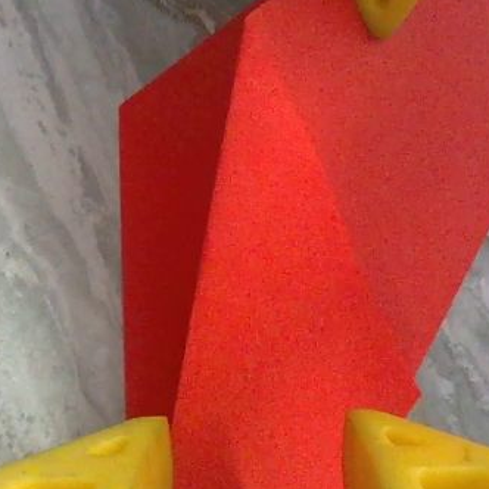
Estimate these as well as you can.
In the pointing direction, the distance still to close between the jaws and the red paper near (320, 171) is 38 mm.
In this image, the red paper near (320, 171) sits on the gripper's right.
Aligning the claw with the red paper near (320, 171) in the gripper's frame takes 13 mm right and 33 mm up.
